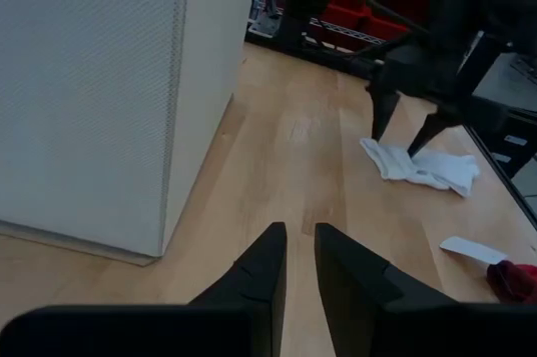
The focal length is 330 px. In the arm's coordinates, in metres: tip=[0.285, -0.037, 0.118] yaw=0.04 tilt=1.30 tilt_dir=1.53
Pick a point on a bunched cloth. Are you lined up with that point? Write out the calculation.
Bunched cloth: pixel (432, 168)
Where the gripper would land, going straight down: below the picture
Offset right in the picture ≈ 0.230 m
Offset up in the picture ≈ 0.273 m
Picture right, in the arm's axes = (cos(yaw), sin(yaw)) = (cos(0.04), sin(0.04)) = (0.999, 0.040)
Picture up, in the arm's axes = (-sin(yaw), cos(yaw)) = (-0.040, 0.999)
Move = offset right * picture right + offset up * picture up = 0.230 * (0.999, 0.040) + 0.273 * (-0.040, 0.999) = (0.219, 0.282) m
New position = tip + move = (0.285, -0.037) + (0.219, 0.282) = (0.504, 0.245) m
Length of the move = sqrt(0.219^2 + 0.282^2) = 0.357 m
Lined up (within 0.02 m)? 0.357 >= 0.02, so no
